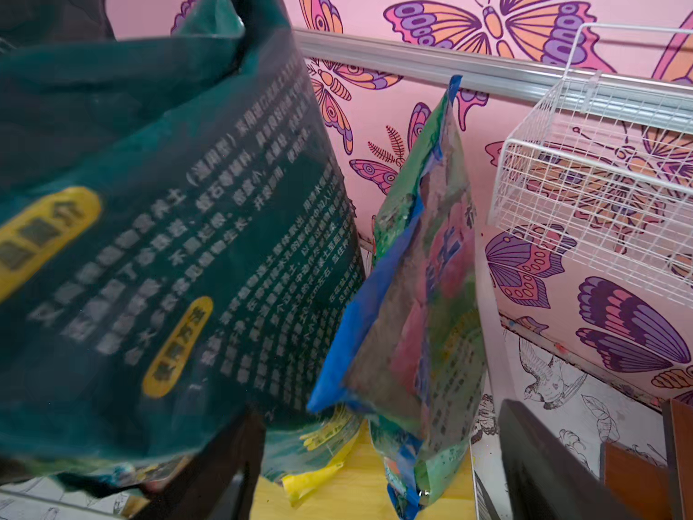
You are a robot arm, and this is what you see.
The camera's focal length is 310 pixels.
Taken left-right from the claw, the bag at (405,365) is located 0.3 in to the right.
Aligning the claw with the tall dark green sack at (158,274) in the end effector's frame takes 2.7 in to the left and 1.6 in up.
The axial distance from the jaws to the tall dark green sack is 0.6 in.
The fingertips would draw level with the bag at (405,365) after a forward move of 0.7 in.
